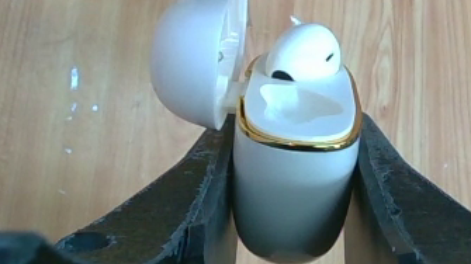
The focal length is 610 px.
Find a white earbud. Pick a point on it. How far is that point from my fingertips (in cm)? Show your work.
Where the fingertips would meet: at (294, 124), depth ≈ 14.9 cm
White earbud: at (304, 55), depth ≈ 12.4 cm
Forward = object depth − fingertip depth = 12.4 − 14.9 = -2.5 cm
Right of the fingertips ≈ 0.2 cm
Down from the fingertips ≈ -1.7 cm
Distance = √(forward² + right² + down²) = √((-2.5)² + 0.2² + (-1.7)²) = 3.0 cm
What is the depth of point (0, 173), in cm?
20.7
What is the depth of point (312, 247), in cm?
10.5
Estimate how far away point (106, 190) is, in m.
0.220
